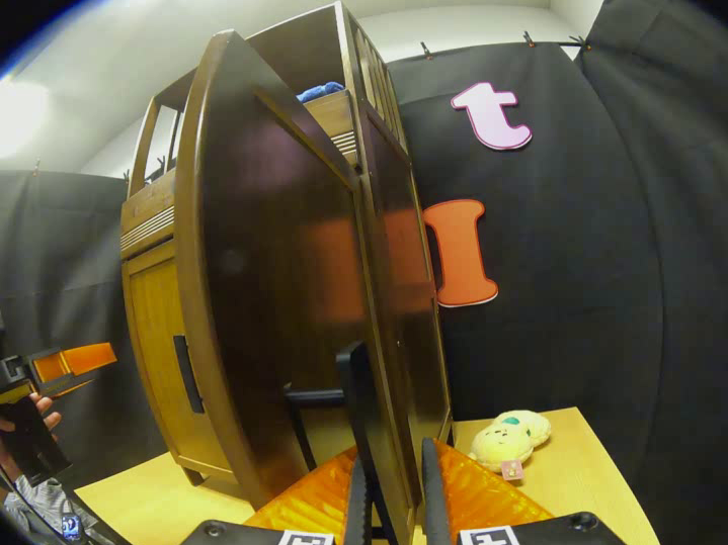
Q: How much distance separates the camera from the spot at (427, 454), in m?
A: 0.108 m
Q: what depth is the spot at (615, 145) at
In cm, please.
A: 65.7 cm
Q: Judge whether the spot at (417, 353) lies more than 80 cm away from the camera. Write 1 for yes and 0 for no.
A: 0
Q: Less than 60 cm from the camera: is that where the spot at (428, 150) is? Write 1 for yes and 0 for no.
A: 0
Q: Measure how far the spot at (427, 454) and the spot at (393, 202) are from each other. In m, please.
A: 0.421 m
